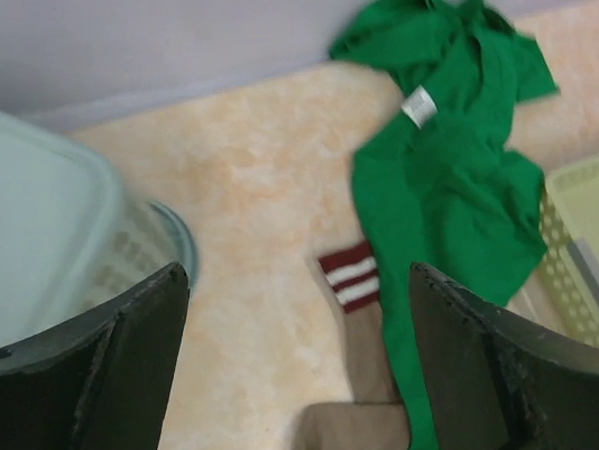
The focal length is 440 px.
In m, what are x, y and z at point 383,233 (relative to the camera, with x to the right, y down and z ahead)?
(0.083, 0.009, 0.436)

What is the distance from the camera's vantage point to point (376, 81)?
50.1 centimetres

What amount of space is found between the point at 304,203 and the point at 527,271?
221 mm

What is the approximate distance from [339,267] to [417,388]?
12.6 centimetres

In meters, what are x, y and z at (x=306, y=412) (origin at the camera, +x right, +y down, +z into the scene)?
(0.006, 0.163, 0.383)

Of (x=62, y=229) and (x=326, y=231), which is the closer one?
(x=62, y=229)

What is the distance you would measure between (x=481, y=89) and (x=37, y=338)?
1.521 ft

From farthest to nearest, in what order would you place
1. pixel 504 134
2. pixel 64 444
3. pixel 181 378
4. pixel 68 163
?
1. pixel 504 134
2. pixel 181 378
3. pixel 68 163
4. pixel 64 444

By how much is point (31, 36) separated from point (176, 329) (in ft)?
1.077

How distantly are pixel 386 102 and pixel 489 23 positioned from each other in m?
0.158

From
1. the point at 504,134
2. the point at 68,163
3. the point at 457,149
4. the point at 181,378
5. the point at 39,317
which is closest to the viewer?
the point at 39,317

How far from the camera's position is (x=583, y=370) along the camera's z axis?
61 millimetres

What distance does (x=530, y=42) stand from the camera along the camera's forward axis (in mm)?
531

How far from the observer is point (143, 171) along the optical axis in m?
0.435

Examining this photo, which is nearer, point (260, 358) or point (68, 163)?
point (68, 163)

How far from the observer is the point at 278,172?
1.485 ft

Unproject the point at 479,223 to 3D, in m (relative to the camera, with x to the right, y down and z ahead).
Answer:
(0.174, -0.001, 0.424)

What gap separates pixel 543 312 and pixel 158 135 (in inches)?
16.90

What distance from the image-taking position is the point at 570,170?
39.6cm

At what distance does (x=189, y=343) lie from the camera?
39.1 cm

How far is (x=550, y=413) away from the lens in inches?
2.55

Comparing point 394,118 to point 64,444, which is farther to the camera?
point 394,118

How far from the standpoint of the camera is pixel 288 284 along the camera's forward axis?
0.419 m
